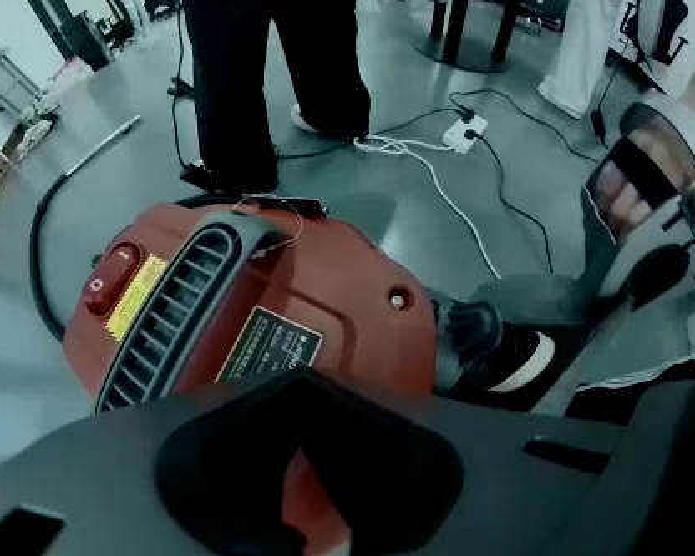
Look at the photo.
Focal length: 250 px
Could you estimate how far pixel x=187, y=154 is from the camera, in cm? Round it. 79 centimetres.
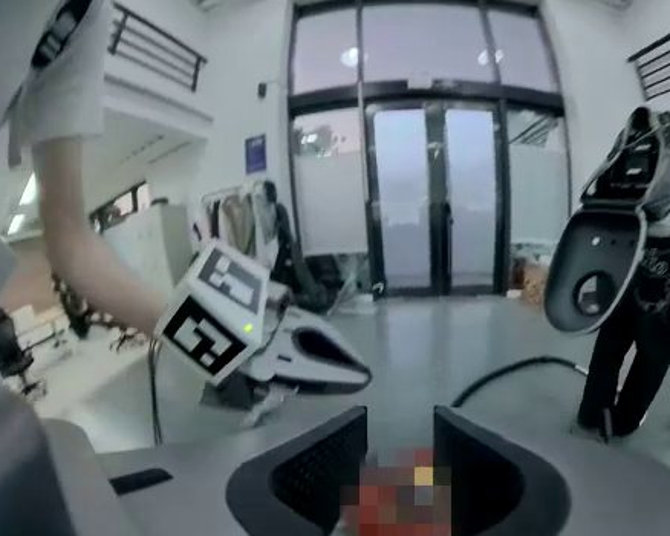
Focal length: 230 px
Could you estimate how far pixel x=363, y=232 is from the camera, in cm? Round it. 292 centimetres.
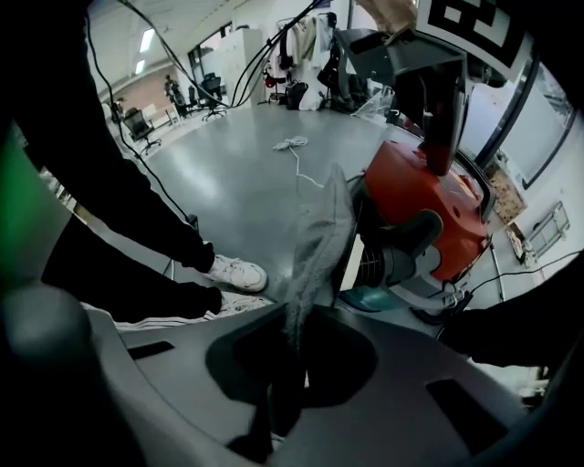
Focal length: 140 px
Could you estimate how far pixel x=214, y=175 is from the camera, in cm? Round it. 82 centimetres.
